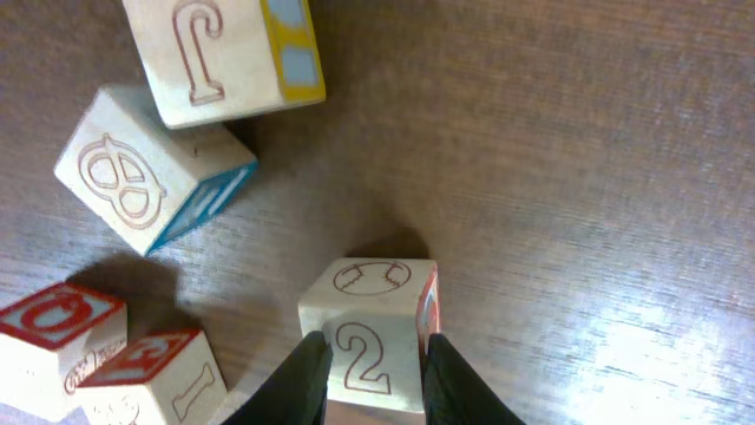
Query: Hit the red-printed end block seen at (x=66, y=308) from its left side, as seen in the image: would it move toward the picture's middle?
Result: Yes
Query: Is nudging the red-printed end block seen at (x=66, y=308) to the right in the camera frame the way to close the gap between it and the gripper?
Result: Yes
